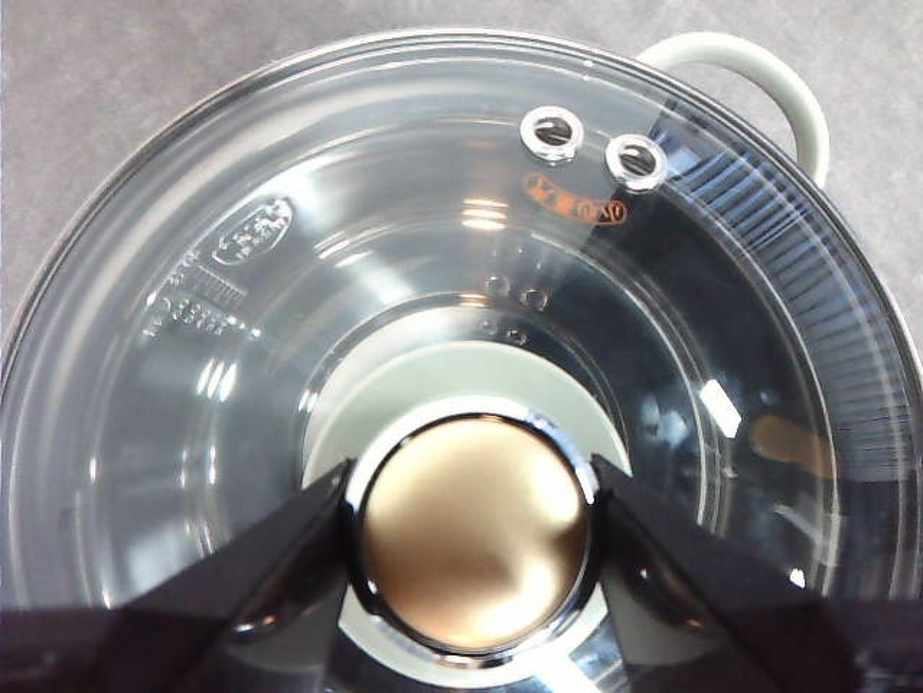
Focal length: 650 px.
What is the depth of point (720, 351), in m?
0.19
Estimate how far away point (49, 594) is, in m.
0.16
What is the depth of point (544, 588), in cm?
11.4
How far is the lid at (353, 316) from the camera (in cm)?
16.5
